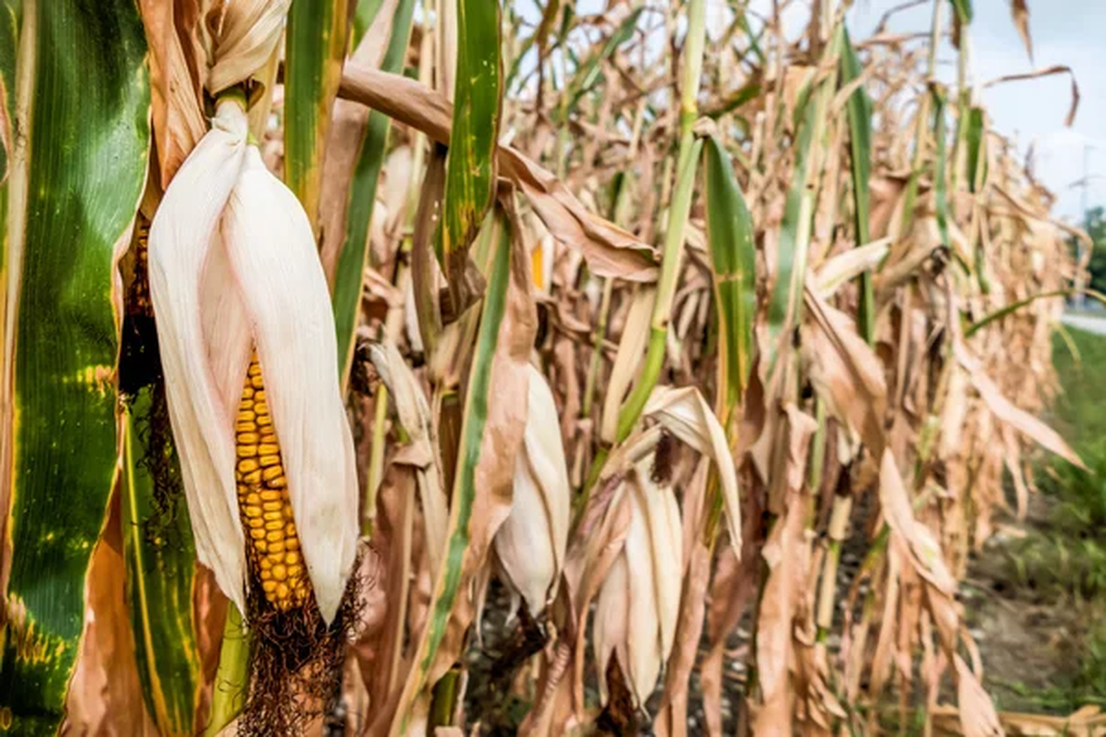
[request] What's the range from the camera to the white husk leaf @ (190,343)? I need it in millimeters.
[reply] 497 millimeters
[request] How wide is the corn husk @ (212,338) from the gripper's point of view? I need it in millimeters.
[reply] 75 millimeters
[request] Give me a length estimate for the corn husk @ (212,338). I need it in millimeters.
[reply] 226 millimeters
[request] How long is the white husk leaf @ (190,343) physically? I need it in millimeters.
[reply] 214 millimeters
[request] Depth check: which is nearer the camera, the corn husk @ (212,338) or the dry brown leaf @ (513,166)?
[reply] The corn husk
